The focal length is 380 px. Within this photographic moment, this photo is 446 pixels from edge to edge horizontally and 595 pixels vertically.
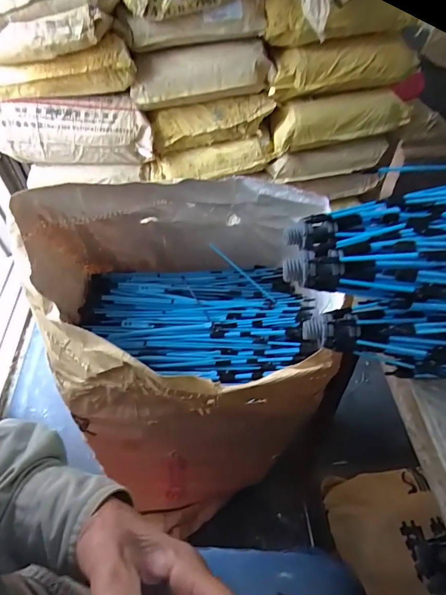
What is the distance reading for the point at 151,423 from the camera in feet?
1.651

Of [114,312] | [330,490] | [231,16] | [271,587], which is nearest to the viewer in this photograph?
[271,587]

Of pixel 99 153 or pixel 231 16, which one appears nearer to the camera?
pixel 231 16

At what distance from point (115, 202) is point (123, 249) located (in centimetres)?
10.3

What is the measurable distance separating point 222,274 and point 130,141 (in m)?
0.708

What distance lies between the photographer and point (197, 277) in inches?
25.94

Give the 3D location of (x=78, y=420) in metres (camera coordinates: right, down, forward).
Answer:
(-0.211, 0.180, 0.557)

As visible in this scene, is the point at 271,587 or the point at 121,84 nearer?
the point at 271,587

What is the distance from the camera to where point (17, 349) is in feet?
3.939

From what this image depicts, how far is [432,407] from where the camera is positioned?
0.260 meters

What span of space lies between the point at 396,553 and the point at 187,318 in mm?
577

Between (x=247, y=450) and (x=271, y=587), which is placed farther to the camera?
(x=247, y=450)

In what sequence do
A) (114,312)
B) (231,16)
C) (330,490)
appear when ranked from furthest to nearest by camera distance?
(231,16) > (330,490) > (114,312)

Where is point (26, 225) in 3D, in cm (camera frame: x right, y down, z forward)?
(-27.2, -10.0, 52.5)

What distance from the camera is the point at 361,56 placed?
1.100 m

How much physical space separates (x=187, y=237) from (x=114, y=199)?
0.463 feet

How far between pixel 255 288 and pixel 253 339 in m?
0.140

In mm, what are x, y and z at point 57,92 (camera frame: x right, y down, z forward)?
(-451, -557, 1032)

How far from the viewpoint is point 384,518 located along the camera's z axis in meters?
0.712

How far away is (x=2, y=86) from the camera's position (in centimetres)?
101.0

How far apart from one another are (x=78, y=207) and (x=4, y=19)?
28.63 inches

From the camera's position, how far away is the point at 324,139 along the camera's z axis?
1220 millimetres

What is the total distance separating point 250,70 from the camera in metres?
1.090
